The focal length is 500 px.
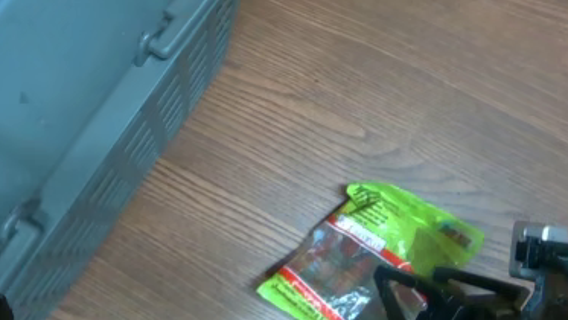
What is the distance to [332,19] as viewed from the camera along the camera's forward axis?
1.766 feet

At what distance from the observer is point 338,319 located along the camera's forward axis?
439 millimetres

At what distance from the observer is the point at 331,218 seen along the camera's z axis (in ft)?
1.57

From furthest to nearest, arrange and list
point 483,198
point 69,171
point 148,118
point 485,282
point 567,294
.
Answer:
point 483,198
point 485,282
point 567,294
point 148,118
point 69,171

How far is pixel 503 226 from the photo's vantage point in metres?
0.51

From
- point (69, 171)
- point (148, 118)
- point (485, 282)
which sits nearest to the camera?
point (69, 171)

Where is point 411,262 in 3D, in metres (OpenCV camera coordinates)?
(0.114, 0.092, 0.450)

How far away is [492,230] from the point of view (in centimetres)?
50.4

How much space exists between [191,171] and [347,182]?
0.16m

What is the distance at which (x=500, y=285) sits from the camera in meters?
0.40

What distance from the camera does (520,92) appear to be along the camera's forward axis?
0.54 m

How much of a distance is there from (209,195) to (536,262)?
0.29 m

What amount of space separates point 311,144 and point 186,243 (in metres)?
0.16

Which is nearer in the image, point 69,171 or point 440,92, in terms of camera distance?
point 69,171

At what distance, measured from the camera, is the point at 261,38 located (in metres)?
0.53

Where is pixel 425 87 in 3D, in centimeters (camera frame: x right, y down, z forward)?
(15.1, -7.7, 53.0)

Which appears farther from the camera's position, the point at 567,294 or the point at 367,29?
the point at 367,29

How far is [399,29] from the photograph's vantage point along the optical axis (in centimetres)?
54.2

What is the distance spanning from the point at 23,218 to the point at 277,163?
323 millimetres

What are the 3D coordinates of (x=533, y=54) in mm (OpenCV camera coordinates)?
(275, -117, 549)

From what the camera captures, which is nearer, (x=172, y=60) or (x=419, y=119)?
(x=172, y=60)

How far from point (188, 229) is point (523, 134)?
36.2 centimetres

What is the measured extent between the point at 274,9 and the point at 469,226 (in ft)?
0.99
